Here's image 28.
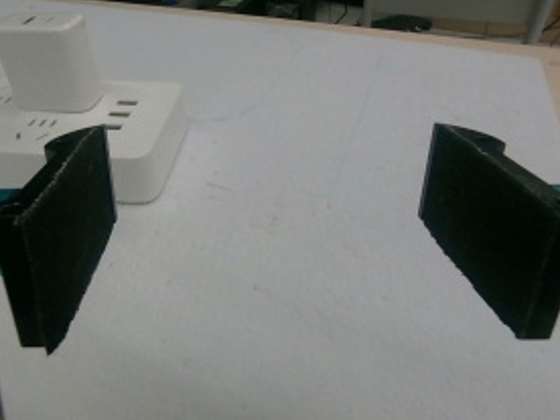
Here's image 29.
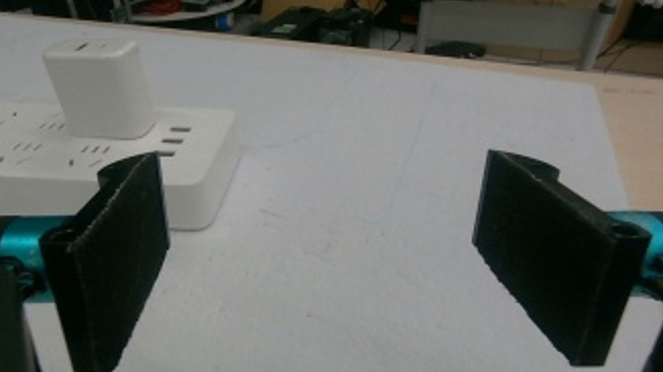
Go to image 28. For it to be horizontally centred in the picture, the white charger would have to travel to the right.
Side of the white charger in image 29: left.
